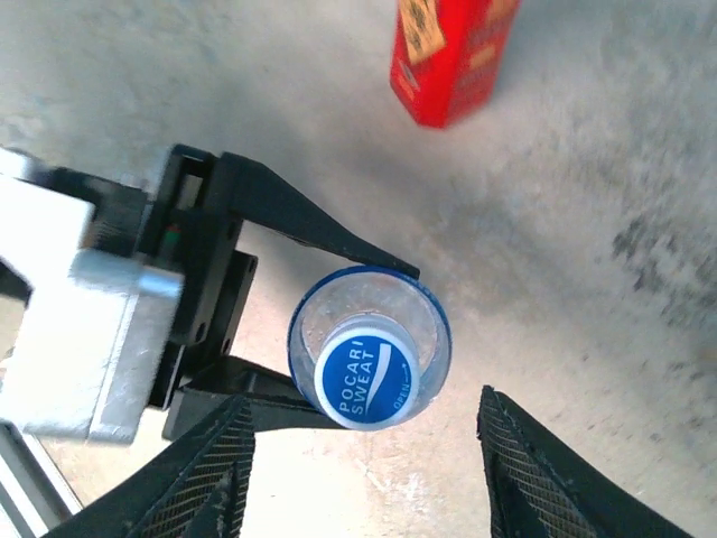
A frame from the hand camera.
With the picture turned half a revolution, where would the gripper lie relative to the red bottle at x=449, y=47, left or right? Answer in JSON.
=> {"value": "right"}
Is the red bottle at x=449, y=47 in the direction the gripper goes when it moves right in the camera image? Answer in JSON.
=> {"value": "yes"}
